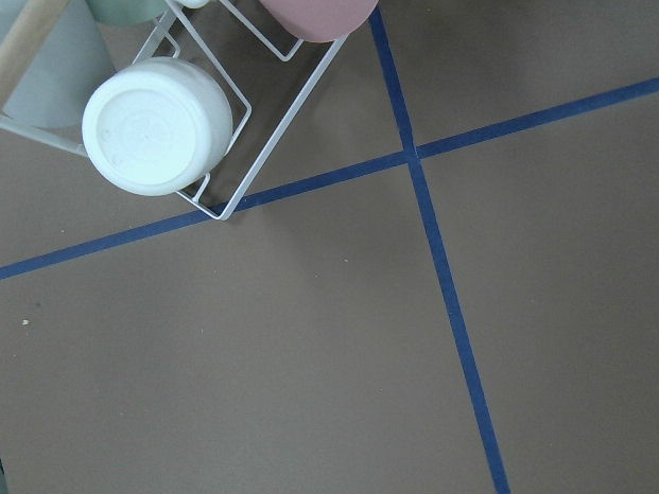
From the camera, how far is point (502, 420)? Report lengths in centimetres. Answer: Roughly 35.4cm from the viewpoint.
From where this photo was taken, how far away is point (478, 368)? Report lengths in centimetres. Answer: Roughly 35.6cm.
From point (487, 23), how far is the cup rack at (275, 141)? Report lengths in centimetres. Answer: About 17.6cm apart.
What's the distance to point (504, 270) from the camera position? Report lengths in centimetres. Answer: Somewhere near 35.4cm.
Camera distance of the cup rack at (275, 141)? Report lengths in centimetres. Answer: 37.5cm.
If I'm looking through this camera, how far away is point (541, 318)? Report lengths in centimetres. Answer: It's roughly 35.0cm from the lens.
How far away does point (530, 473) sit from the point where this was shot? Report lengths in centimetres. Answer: The depth is 35.1cm.
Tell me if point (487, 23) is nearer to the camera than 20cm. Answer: no
